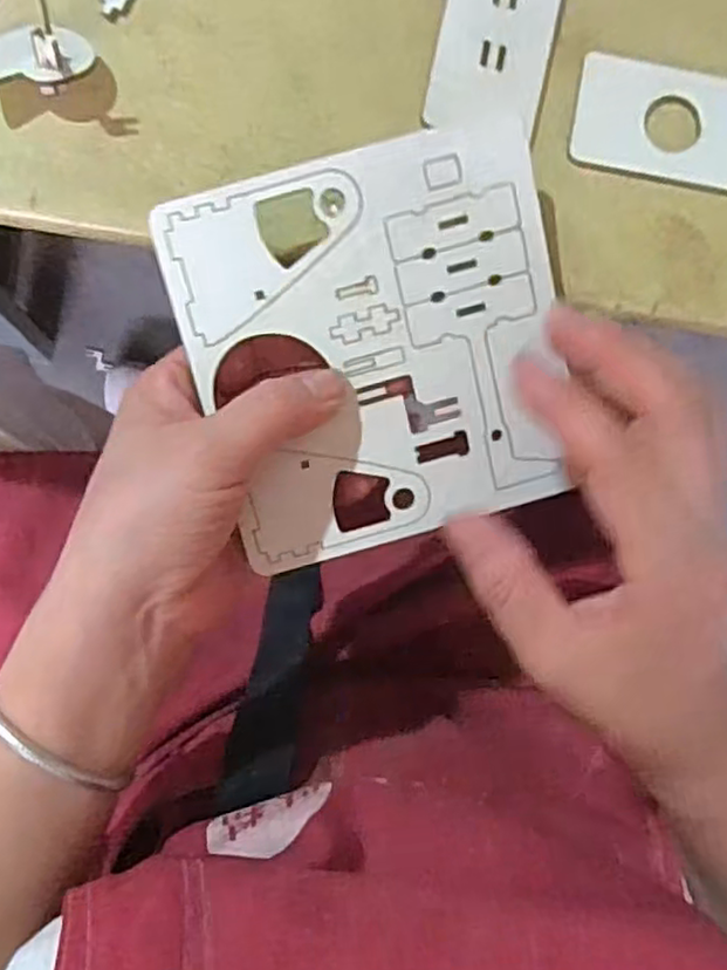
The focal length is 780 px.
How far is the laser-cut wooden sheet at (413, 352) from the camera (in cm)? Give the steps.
Edges: (329, 156), (434, 530)
Real span ≈ 15.0 cm
Span in pixels = √((434 - 329)² + (530 - 156)²) = 388 px
Depth = focal length × real span / span in pixels = 780 × 15.0 / 388 = 30.2 cm
